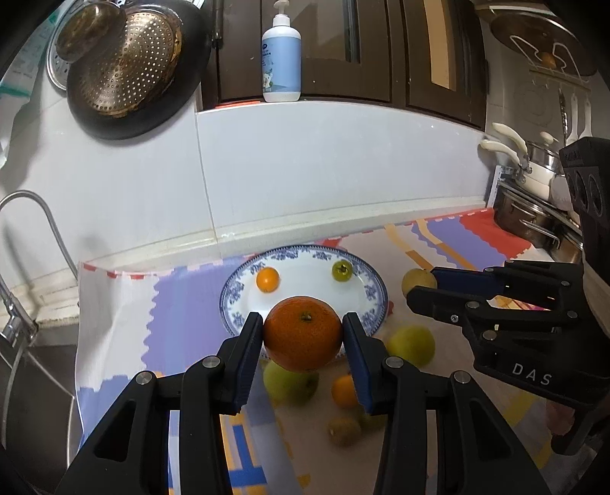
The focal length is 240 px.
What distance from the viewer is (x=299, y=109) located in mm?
295

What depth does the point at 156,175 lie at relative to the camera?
0.915 ft

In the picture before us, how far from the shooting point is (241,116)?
0.277 metres

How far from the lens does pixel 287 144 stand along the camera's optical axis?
0.320 meters

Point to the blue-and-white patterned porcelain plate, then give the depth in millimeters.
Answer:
(366, 282), 317 millimeters

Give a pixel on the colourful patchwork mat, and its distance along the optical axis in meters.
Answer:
[183,297], 0.310 meters

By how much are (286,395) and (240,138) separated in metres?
0.318

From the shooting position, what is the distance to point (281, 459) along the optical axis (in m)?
0.144

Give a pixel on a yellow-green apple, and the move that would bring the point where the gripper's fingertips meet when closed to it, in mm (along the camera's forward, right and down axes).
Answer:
[290, 381], offset (41, -9, 65)

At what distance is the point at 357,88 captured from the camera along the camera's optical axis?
35.2 cm

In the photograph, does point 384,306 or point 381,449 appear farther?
point 384,306

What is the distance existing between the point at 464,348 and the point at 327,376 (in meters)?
0.172

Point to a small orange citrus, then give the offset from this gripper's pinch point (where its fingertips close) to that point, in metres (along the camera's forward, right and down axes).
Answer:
[268,279], offset (0.179, -0.045, -0.007)

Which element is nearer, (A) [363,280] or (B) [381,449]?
(B) [381,449]

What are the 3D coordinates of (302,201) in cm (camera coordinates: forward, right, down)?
(38.2, 0.0, -9.4)

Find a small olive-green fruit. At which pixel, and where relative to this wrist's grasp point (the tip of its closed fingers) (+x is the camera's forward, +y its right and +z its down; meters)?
(342,270), offset (0.193, 0.057, -0.018)

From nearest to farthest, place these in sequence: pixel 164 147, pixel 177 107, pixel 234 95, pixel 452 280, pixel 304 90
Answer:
pixel 452 280 → pixel 177 107 → pixel 164 147 → pixel 234 95 → pixel 304 90

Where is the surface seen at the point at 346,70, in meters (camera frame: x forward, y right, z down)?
(0.327, 0.082, -0.351)

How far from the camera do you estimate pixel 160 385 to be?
0.064 meters

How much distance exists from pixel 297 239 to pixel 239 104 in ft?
0.792

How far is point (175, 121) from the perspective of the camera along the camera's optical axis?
24.7 cm

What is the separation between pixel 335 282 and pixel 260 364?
159 mm
